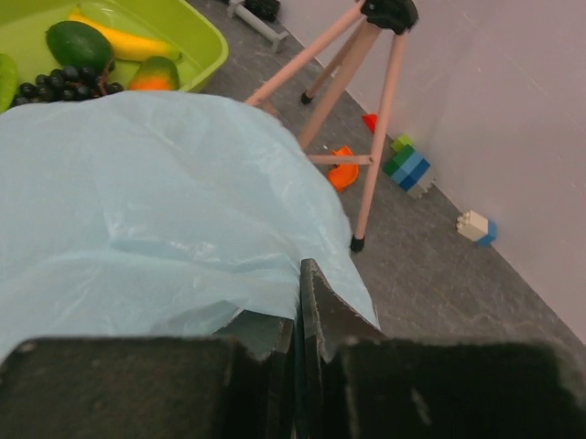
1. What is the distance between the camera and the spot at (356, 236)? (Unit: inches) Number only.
21.9
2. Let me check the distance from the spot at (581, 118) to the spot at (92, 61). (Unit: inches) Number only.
25.8
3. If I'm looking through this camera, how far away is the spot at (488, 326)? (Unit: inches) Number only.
23.8
